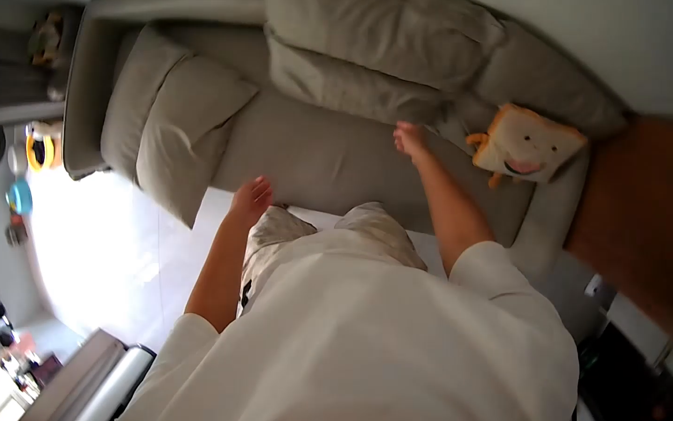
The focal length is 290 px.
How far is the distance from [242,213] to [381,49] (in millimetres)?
497

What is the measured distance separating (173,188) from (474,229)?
95.3cm

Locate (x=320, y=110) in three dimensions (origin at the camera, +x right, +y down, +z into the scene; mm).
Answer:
(-50, -334, 926)

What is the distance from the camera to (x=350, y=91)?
0.78 metres

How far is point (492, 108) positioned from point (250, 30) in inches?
32.57

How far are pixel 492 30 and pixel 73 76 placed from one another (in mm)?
1424

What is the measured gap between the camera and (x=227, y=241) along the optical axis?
50.7 cm

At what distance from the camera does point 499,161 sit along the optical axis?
89.2 cm

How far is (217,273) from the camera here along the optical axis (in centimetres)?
48.6

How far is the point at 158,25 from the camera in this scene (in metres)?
0.75

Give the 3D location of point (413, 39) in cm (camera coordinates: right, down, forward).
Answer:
(18.9, -39.2, 56.7)

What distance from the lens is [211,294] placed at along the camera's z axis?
1.555 feet

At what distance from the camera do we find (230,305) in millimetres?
487

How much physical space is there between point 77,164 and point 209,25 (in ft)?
2.59

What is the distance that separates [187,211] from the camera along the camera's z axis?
38.66 inches

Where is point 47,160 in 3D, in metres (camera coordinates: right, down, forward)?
(-2.110, -0.319, 1.276)

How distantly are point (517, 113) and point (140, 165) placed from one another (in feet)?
4.32

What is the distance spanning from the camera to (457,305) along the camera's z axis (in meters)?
0.26
